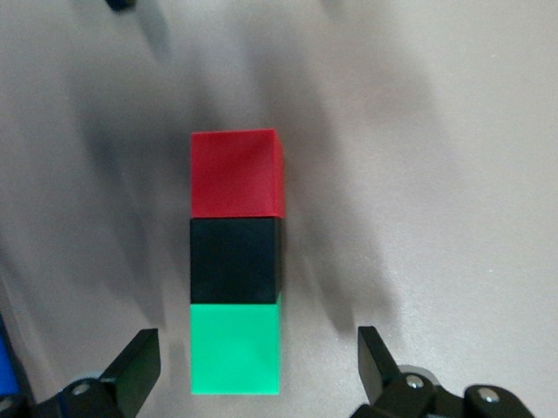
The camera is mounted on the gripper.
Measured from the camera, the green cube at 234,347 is 5.0 inches away.
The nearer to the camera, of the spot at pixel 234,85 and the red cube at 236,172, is the red cube at 236,172.
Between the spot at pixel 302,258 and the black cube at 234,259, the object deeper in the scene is the spot at pixel 302,258.
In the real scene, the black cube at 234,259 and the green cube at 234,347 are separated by 1.3 inches, point to point.
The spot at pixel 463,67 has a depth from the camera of 6.4 inches.
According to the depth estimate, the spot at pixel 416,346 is 6.3 inches from the camera.
